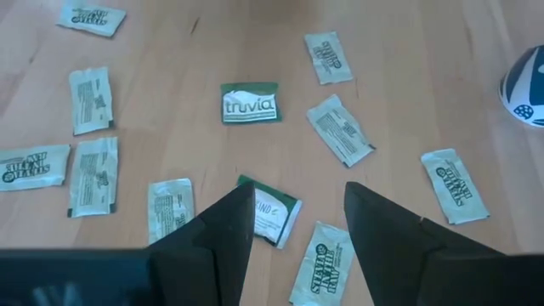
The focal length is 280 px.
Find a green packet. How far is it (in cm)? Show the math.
Pixel: (250, 106)
Edges: (222, 103), (277, 102)
Size in the image = √((277 − 222)² + (103 − 102)²) = 55 px
Actual size ≈ 4.8 cm
Distance = focal length × actual size / size in the image = 280 × 4.8 / 55 = 24.4 cm
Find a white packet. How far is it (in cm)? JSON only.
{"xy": [32, 167], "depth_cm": 21.4}
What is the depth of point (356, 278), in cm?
19.6
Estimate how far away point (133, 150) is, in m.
0.225
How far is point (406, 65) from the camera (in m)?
0.273
